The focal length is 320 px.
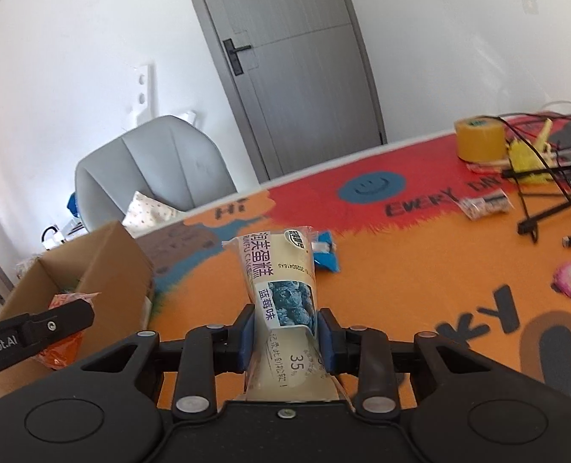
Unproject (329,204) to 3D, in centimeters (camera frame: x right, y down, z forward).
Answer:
(5.8, -3.5, 41.7)

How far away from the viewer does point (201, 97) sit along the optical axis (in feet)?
5.609

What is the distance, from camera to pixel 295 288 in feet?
0.429

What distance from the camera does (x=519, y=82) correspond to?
61.2cm

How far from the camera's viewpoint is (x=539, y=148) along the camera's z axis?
296 millimetres

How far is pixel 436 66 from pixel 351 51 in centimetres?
80.3

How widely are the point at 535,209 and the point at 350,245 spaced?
0.219 meters

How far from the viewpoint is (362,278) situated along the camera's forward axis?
283 mm

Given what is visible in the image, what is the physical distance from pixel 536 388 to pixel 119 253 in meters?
0.338

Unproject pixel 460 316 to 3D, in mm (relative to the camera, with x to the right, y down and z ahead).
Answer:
(134, 64, 211)

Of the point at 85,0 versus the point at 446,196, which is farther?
the point at 85,0

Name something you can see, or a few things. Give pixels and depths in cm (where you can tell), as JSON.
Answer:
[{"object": "small clear packet", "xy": [484, 205]}, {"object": "cream blueberry cake packet", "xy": [278, 271], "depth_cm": 13.5}, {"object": "box", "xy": [107, 263], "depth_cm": 27.1}]

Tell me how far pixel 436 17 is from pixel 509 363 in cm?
115.4

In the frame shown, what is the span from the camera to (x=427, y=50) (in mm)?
1016

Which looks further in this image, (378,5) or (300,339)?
(378,5)

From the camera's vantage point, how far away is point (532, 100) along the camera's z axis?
0.590m

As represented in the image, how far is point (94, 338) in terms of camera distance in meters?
0.205

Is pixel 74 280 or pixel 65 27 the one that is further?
pixel 65 27
